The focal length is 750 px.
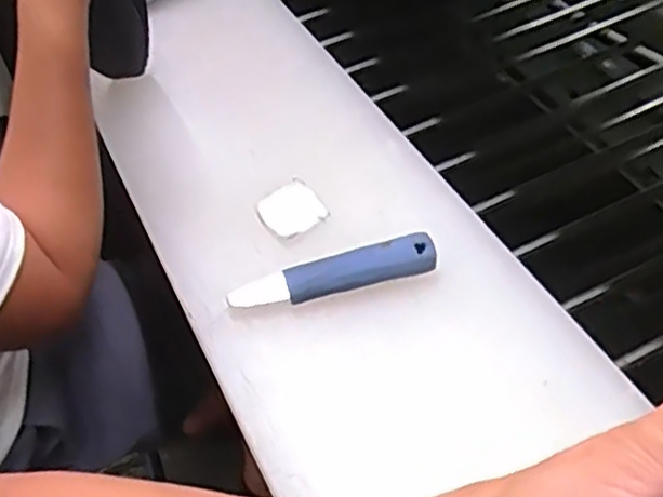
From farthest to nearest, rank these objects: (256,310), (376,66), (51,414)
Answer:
(376,66) → (51,414) → (256,310)

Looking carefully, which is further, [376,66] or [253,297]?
[376,66]

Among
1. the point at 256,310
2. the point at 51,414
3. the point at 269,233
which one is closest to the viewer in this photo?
the point at 256,310

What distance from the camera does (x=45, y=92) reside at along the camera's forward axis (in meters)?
0.579

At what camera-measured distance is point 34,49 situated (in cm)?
56.7

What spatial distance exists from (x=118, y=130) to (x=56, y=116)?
0.592 ft

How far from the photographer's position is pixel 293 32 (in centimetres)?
82.1

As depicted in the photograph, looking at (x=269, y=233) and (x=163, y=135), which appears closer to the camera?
(x=269, y=233)

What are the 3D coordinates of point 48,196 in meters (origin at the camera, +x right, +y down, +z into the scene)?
(-0.217, -0.040, 0.572)

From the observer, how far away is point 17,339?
55.4 cm

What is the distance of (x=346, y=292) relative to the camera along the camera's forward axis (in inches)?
22.21

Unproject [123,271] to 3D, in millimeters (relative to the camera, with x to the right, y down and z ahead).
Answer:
(-255, 29, 920)

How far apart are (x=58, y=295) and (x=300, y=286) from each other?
17.6 centimetres

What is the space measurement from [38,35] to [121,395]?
1.099 ft

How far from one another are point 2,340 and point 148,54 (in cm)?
34.9

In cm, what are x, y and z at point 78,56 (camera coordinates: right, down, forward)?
(-19.2, -14.6, 56.7)

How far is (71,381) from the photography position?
0.686 m

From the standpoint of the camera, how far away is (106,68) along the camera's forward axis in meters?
0.746

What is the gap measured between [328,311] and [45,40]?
0.297 meters

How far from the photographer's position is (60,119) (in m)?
0.582

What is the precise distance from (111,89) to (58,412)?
33.0 centimetres

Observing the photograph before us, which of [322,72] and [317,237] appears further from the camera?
[322,72]

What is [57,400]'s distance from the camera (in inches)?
27.01
